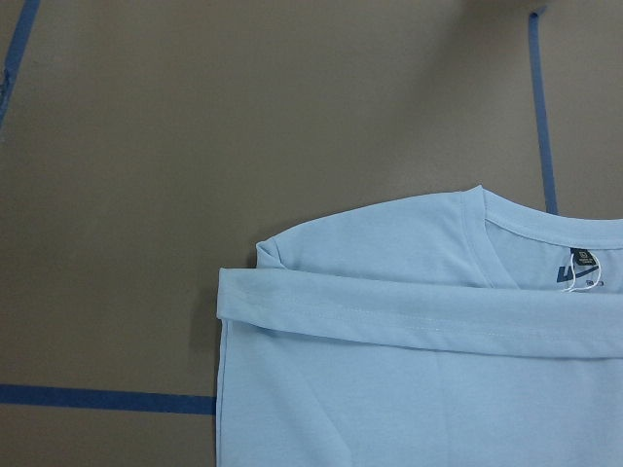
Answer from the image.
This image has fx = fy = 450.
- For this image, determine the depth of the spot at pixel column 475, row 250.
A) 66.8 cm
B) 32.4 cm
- B
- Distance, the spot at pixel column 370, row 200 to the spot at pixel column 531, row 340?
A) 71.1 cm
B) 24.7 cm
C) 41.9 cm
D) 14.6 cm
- D
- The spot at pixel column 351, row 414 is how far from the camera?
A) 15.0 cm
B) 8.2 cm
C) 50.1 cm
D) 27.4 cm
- D
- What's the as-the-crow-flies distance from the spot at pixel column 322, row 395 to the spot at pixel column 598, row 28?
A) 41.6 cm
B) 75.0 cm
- A
